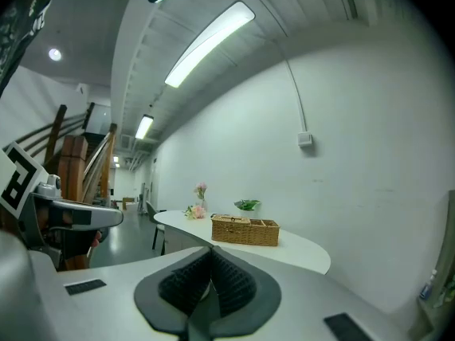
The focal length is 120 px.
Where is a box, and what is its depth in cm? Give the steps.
Location: (245, 230)
Edges: (211, 227), (279, 235)
Size in pixels = √((279 - 211)² + (235 - 227)²) = 68 px
True size ≈ 30.9 cm
Distance from the camera = focal length × true size / size in pixels = 120 × 30.9 / 68 = 54.5 cm
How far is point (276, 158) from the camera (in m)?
0.815
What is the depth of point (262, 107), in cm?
90.7
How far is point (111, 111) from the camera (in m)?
1.801
